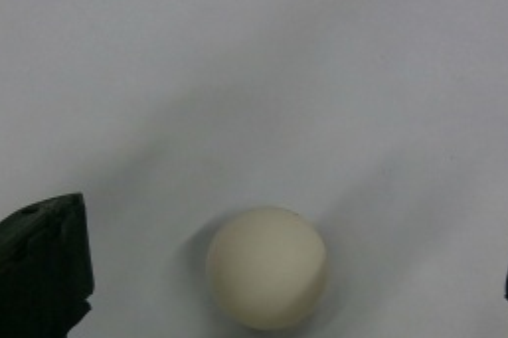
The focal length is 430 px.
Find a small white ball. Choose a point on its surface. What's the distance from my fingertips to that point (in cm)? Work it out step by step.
Where the fingertips would meet: at (295, 224), depth ≈ 11.4 cm
Small white ball: at (265, 257), depth ≈ 12.7 cm
Forward = object depth - fingertip depth = 12.7 - 11.4 = 1.3 cm
Right of the fingertips ≈ -0.8 cm
Down from the fingertips ≈ 1.1 cm
Total distance = √(forward² + right² + down²) = √(1.3² + (-0.8)² + 1.1²) = 1.9 cm
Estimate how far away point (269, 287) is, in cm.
12.7
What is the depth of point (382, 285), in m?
0.160
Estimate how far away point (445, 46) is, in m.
0.188
